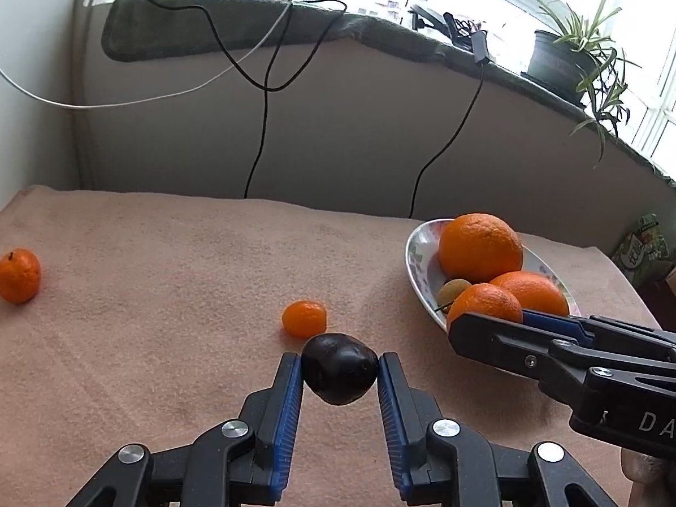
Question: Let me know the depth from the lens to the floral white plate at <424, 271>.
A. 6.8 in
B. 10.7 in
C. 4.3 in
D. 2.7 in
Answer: B

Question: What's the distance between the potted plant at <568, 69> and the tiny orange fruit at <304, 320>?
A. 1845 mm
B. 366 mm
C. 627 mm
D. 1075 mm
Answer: C

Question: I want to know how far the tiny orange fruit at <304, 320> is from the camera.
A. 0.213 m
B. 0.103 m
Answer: A

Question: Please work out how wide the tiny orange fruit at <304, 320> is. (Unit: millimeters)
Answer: 28 mm

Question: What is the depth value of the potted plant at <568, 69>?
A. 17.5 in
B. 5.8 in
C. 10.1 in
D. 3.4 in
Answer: A

